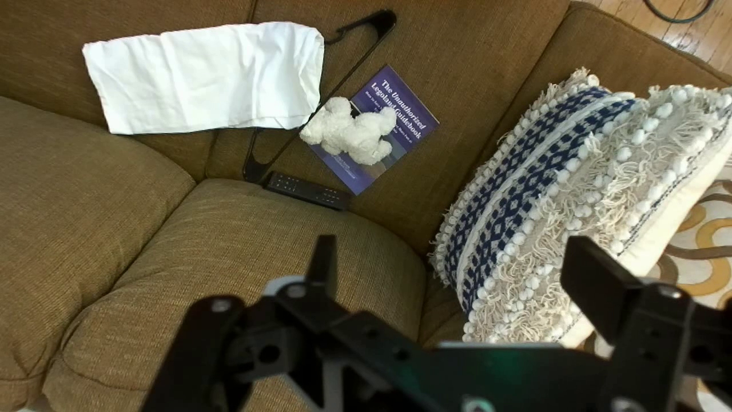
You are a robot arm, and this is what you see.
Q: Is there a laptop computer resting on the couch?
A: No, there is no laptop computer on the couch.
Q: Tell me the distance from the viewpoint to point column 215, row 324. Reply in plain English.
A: That's 3.9 inches.
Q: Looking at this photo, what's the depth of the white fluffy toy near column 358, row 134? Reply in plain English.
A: I'd estimate 31.2 inches.
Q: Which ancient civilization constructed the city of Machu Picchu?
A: Machu Picchu was constructed by the Inca civilization in the fifteenth century.
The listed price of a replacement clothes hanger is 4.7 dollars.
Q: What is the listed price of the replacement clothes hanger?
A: 4.7 dollars
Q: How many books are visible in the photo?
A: One book
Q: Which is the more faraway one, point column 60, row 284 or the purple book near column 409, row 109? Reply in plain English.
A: It would be the purple book near column 409, row 109.
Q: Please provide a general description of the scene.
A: The photo looks down at a brown couch on which a white cloth, a black hanger, a dark remote control, a purple guidebook and a fluffy white object have been placed. A textured cushion in cream and blue lies to the right, and part of a wooden floor is visible in the upper right corner. Black gripper parts extend across the bottom of the view.
